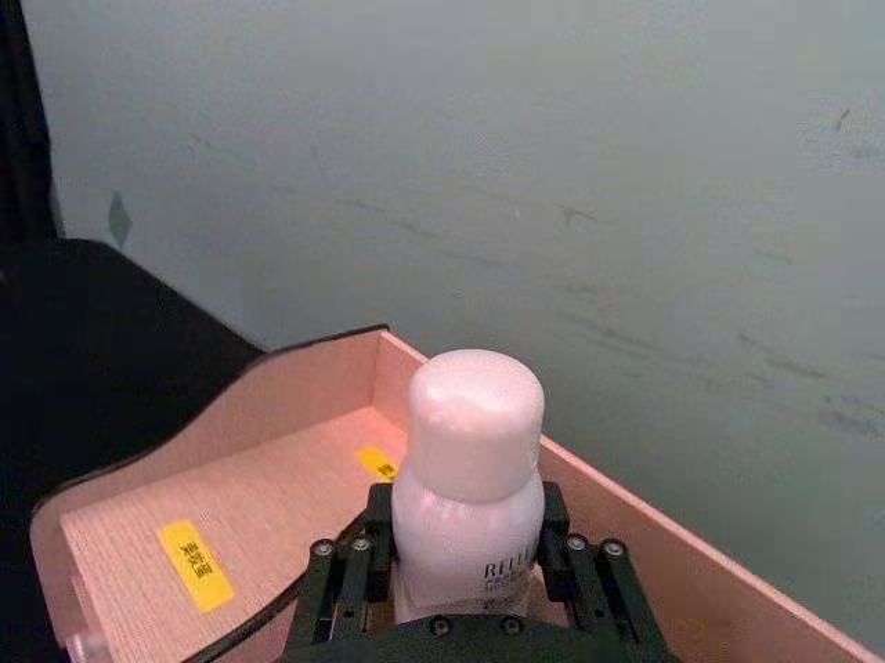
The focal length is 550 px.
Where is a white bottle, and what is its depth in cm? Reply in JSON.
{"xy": [468, 491], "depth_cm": 12.9}
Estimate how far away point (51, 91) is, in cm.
74.3
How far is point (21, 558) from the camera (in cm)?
30.9
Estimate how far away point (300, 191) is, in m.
0.460
